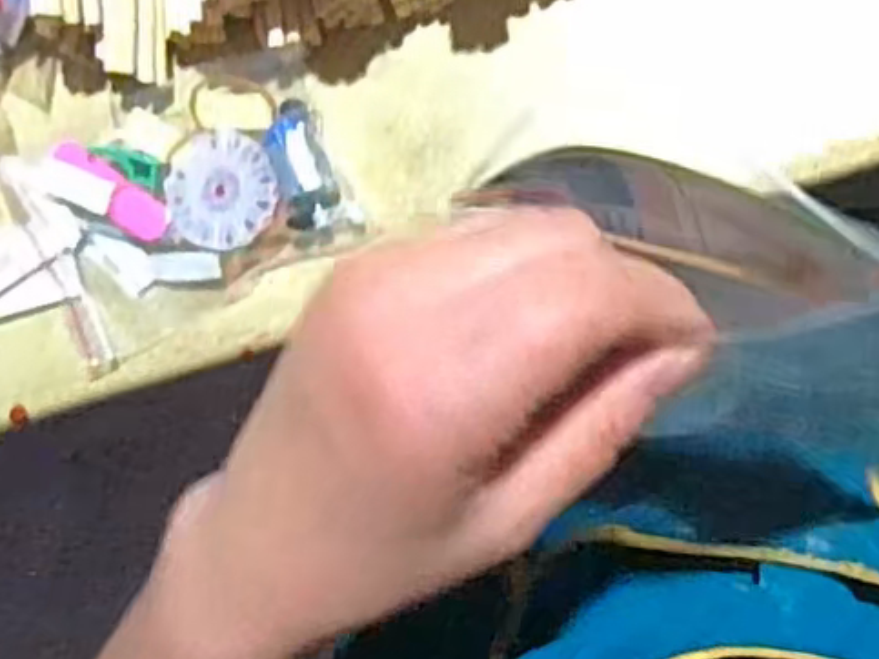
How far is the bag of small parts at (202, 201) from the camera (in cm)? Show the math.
Edge pixels: (30, 243), (314, 102)
Real size ≈ 10.9 cm
Size in pixels = √((314 − 30)² + (243 − 102)²) = 317 px
Focal length ≈ 1050 px
Depth = focal length × real size / size in pixels = 1050 × 10.9 / 317 = 36.1 cm
